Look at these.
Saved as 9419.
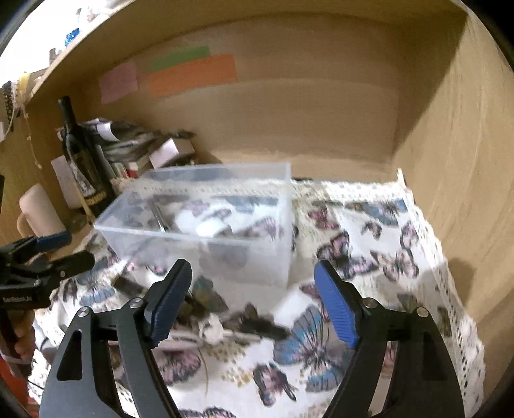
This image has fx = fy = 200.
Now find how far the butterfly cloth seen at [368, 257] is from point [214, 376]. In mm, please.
224 millimeters
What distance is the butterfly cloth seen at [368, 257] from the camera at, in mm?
220 millimeters
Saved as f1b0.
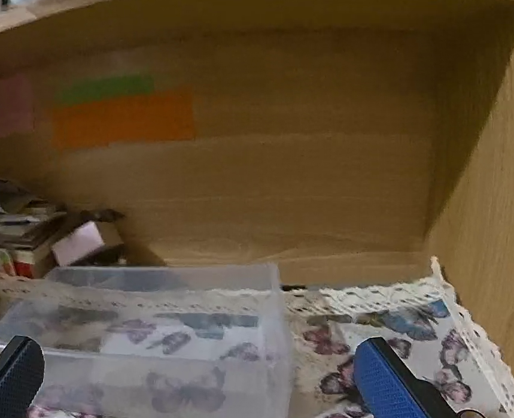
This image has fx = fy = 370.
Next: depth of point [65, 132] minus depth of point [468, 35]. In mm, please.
143 millimeters
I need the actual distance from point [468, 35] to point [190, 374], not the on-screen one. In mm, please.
416 millimeters
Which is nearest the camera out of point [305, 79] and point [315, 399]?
Point [315, 399]
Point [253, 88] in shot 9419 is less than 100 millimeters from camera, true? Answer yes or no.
No
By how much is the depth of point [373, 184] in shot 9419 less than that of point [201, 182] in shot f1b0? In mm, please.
170 millimeters
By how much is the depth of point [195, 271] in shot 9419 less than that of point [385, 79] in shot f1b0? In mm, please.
211 millimeters
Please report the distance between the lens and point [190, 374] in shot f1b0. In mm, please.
239 millimeters
